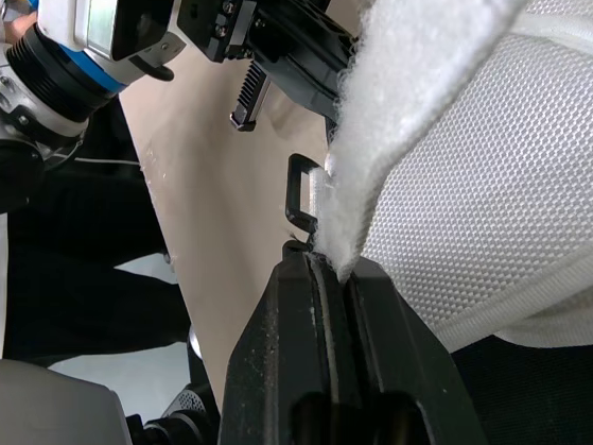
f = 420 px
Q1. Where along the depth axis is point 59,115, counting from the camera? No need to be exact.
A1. approx. 24 cm

